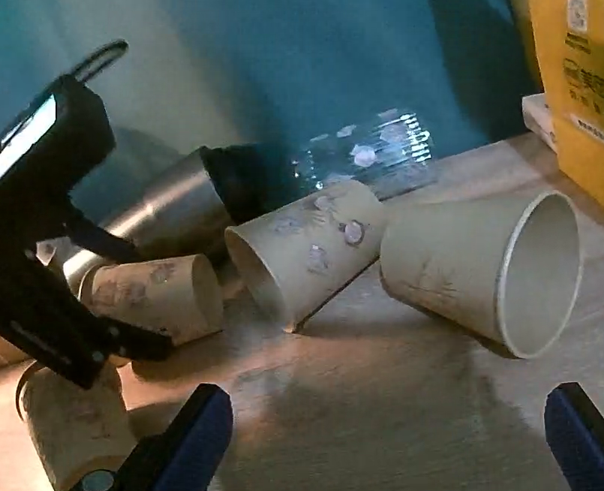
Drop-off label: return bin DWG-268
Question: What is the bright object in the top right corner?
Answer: It is a yellow package with dark printing and a small code label on it.

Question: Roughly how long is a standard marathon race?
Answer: About 42.2 kilometres.

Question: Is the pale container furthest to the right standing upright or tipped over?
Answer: It is tipped over on its side with its open end facing right.

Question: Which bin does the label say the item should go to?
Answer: The label says it should go to bin DWG-268.

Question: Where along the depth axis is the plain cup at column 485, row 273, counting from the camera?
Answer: 0.165 m.

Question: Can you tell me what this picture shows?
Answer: Several pale cups lie on their sides on a wooden surface, with a shiny metal container, a clear plastic container and a yellow package nearby, and a black gripper reaching in from the left.

